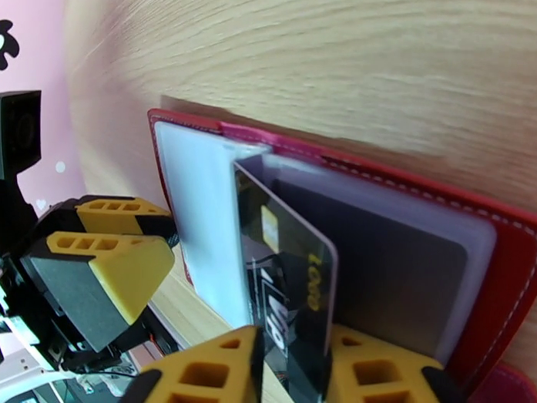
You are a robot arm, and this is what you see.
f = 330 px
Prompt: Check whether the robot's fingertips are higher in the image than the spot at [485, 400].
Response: yes

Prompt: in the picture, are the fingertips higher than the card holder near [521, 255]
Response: no

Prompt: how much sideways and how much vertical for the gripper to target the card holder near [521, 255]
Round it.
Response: 4 cm to the right, 5 cm up

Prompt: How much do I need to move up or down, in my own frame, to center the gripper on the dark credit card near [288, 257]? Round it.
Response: 3 cm up

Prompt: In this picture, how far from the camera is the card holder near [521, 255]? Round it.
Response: 5 cm

